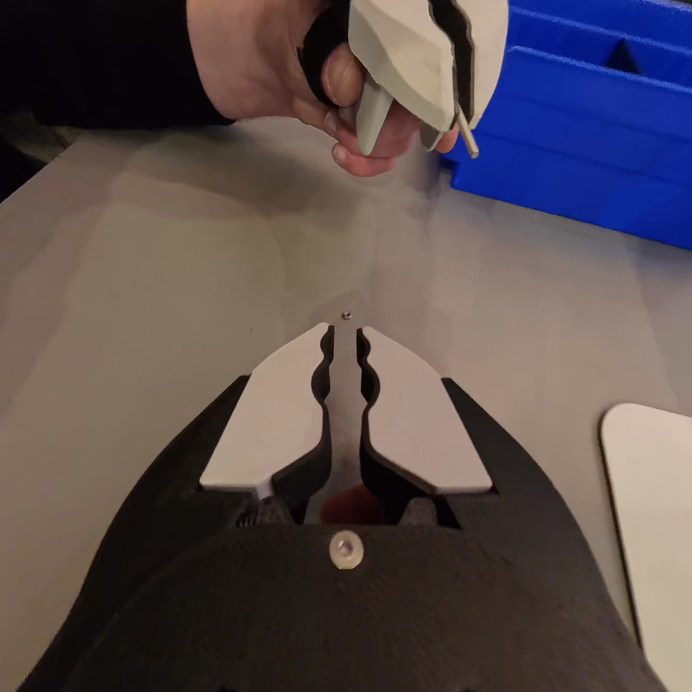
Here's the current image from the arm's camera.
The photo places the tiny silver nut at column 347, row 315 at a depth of 20.0cm.
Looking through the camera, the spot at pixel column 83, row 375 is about 16.3cm away.
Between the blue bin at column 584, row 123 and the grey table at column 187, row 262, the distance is 29.8cm.
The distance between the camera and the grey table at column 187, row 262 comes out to 20.5cm.
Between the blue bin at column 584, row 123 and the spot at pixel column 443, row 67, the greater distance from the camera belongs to the blue bin at column 584, row 123.
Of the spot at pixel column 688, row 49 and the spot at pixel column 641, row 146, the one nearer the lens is the spot at pixel column 641, row 146.
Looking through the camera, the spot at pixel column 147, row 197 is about 22.9cm away.
